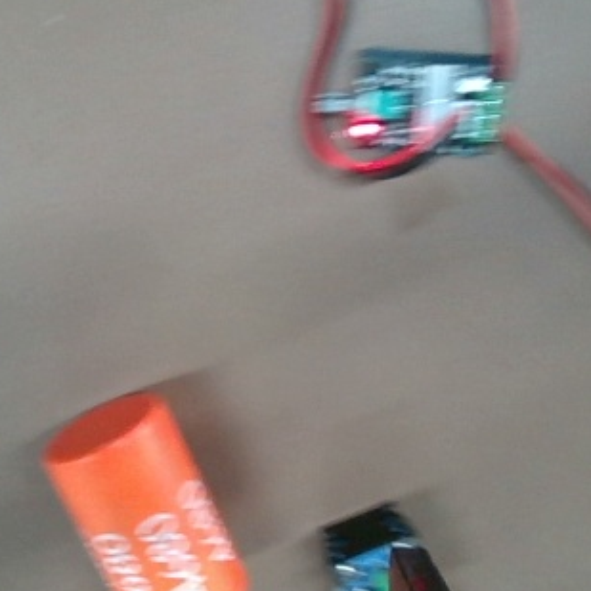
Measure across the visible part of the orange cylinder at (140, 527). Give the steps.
Actual size ≈ 4.5 cm
Edges: (91, 552), (207, 494)
Size in pixels = √((207 - 91)² + (552 - 494)²) = 130 px
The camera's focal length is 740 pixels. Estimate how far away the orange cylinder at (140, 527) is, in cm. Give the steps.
Distance = focal length × actual size / size in pixels = 740 × 4.5 / 130 = 25.6 cm
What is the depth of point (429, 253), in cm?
27.8
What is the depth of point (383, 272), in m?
0.279
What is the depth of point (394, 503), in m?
0.301
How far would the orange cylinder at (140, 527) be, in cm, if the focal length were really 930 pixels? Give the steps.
Distance = focal length × actual size / size in pixels = 930 × 4.5 / 130 = 32.2 cm
